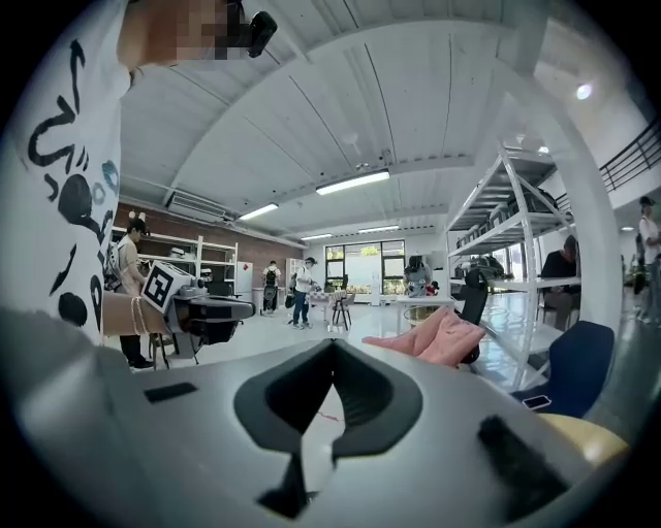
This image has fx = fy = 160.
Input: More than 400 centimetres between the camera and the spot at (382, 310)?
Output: yep
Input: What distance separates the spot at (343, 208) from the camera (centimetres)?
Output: 400.9 centimetres
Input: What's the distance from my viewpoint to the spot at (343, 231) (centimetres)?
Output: 516.0 centimetres
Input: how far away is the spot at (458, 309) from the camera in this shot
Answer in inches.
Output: 69.6 inches
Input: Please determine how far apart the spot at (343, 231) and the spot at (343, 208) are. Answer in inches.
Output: 47.8 inches
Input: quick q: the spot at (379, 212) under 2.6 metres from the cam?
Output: nope
